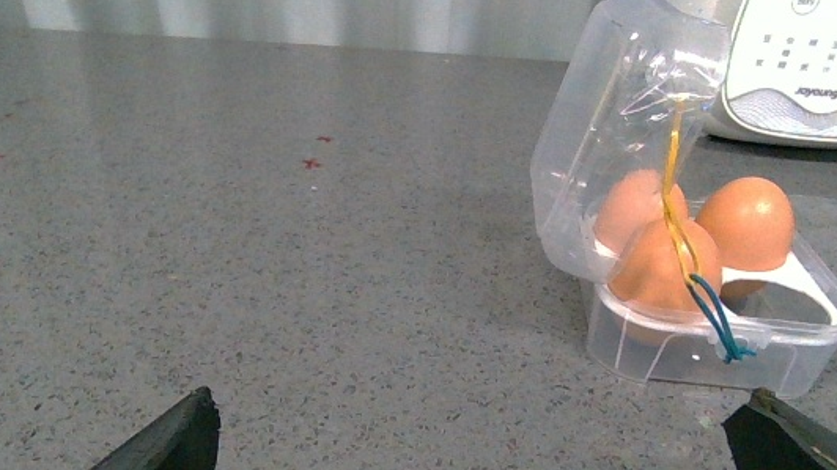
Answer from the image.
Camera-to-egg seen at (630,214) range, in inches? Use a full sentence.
In this image, the depth of the egg seen at (630,214) is roughly 9.4 inches.
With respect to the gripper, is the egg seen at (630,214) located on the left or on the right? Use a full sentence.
To line up with the egg seen at (630,214), the gripper must shift right.
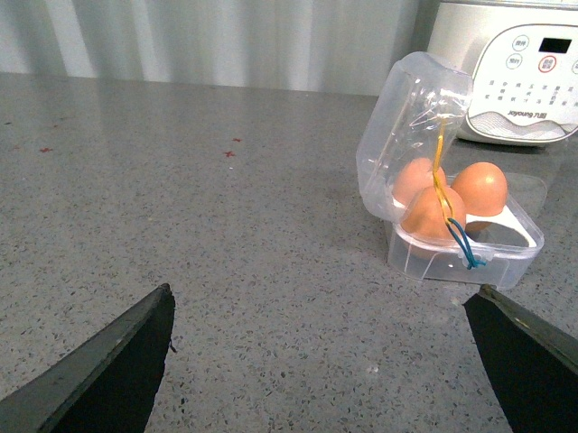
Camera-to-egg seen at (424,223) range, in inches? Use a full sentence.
In this image, the depth of the egg seen at (424,223) is roughly 9.6 inches.
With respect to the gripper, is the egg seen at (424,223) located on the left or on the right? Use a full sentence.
To line up with the egg seen at (424,223), the gripper must shift right.
